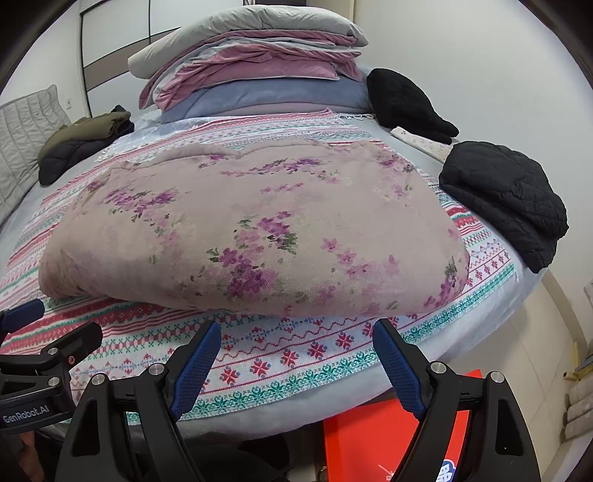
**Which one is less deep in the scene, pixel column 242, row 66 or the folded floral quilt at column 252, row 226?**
the folded floral quilt at column 252, row 226

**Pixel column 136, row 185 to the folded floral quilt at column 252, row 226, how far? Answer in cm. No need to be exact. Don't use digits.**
twenty centimetres

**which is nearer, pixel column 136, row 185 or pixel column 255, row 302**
pixel column 255, row 302

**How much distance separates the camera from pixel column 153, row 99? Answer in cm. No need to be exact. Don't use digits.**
fifty-four centimetres

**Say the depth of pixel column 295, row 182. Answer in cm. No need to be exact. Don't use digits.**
twenty-two centimetres

